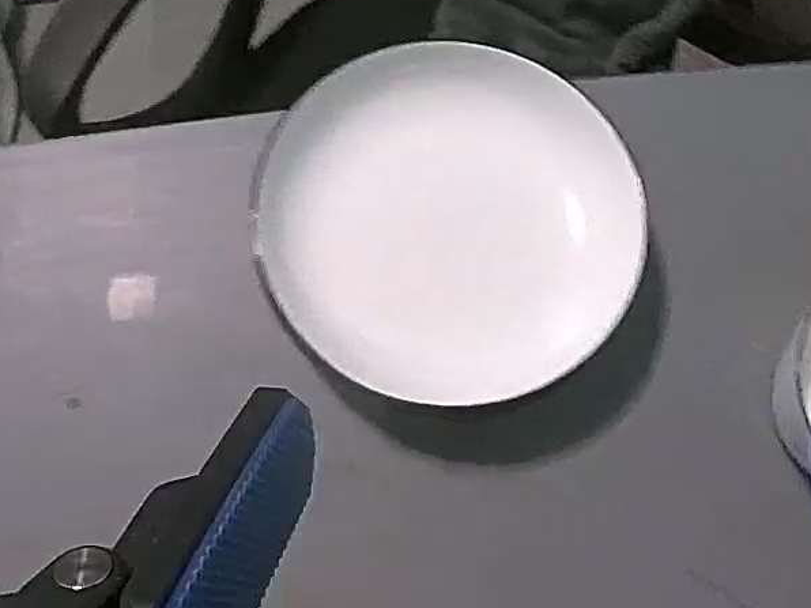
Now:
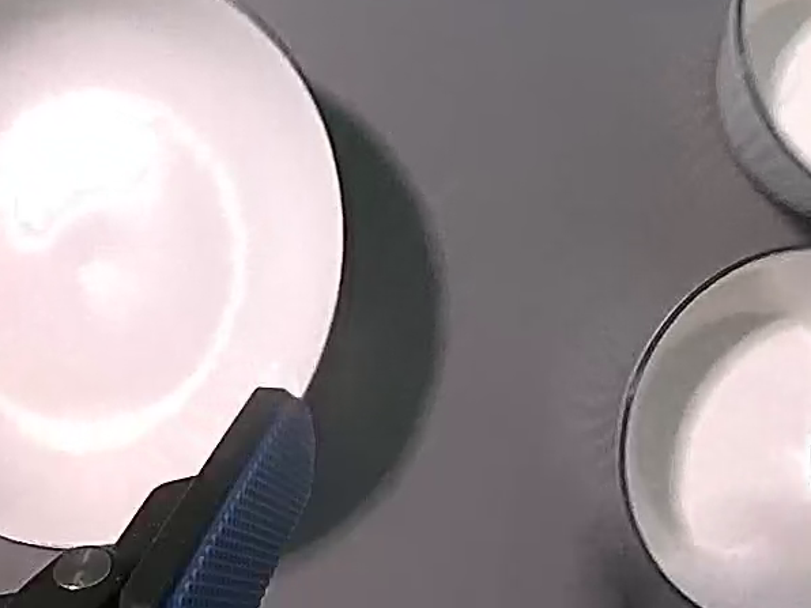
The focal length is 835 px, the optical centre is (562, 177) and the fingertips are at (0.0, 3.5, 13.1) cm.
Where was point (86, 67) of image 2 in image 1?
[454, 117]
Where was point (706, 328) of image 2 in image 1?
out of view
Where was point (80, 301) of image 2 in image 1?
[427, 263]
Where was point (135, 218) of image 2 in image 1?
[478, 218]
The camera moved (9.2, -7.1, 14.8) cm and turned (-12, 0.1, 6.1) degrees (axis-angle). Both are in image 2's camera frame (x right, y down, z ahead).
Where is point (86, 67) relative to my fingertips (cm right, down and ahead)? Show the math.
Match in image 1: (454, 117)
Lens distortion: too large to triangulate
Depth by eye ≈ 23.3 cm
Right of the camera ≈ -15.1 cm
Down from the camera ≈ -3.5 cm
From the fingertips = (right, down, depth) - fingertips = (-15.1, -3.5, 23.3) - (0.0, 3.5, 13.1) = (-15.1, -7.0, 10.2) cm
Would closing now pinch that exact spot? no
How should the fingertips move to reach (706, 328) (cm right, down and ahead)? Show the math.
Match in image 1: out of view, so can't triangulate
Depth by eye ≈ 24.4 cm
Right of the camera = (x - centre x) * depth / focal length = (706 - 562) * 24.4 / 835 = 4.2 cm
Down from the camera = (y - centre y) * depth / focal length = (328 - 177) * 24.4 / 835 = 4.4 cm
From the fingertips = (right, down, depth) - fingertips = (4.2, 4.4, 24.4) - (0.0, 3.5, 13.1) = (4.2, 0.9, 11.3) cm
Would closing now pinch that exact spot? no
